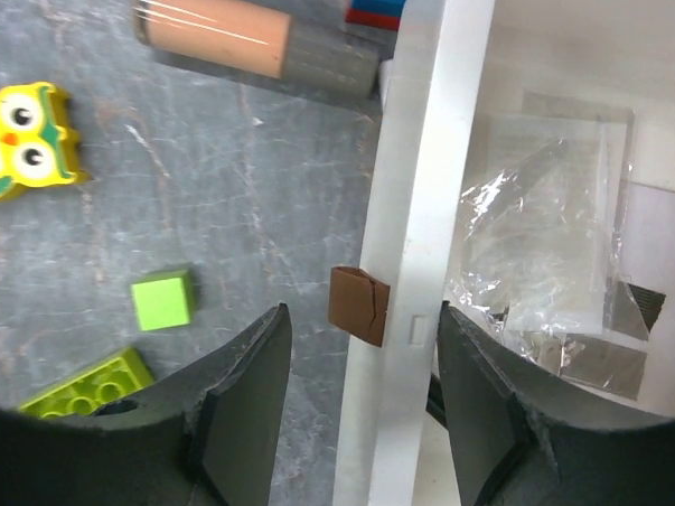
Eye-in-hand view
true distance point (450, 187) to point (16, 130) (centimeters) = 21.9
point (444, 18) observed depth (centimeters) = 11.6
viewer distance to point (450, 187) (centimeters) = 12.2
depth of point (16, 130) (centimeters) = 23.8
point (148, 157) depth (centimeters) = 26.4
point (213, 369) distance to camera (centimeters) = 9.3
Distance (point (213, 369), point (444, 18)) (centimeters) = 9.6
